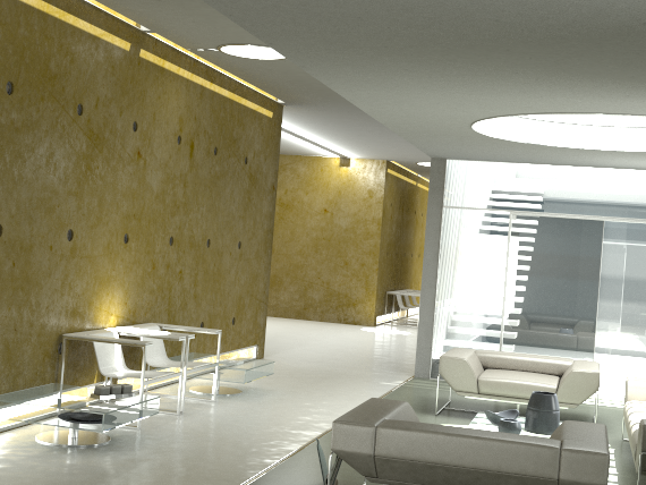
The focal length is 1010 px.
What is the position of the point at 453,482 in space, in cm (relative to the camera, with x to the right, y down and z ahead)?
(71, 130, 545)

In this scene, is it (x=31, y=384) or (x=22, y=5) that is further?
(x=31, y=384)

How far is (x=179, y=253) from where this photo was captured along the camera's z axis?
33.3 feet

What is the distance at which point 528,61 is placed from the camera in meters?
5.92

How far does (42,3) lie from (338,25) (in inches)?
117

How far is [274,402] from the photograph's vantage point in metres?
9.54

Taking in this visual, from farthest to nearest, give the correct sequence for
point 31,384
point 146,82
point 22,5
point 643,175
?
point 643,175 → point 146,82 → point 31,384 → point 22,5

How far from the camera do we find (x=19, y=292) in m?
7.35

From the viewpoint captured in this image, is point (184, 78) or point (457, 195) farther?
point (457, 195)

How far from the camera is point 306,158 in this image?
66.2 feet

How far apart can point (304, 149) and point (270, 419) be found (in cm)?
1078

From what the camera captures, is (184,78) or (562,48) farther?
(184,78)

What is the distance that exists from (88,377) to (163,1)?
10.4ft

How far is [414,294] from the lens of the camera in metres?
21.1

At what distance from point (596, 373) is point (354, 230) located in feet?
36.2

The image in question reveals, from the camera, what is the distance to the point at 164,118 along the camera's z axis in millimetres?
9561

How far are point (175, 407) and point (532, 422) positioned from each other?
313cm

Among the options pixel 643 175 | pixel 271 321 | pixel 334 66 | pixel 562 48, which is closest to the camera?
pixel 562 48

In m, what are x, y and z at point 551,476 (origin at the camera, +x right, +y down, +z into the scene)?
(1.18, 1.21, 5.21)

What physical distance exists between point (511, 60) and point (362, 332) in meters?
12.6

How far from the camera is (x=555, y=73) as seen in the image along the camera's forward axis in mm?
6206

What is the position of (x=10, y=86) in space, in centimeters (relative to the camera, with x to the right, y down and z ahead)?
(-219, -109, 707)

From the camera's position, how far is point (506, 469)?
17.3 feet
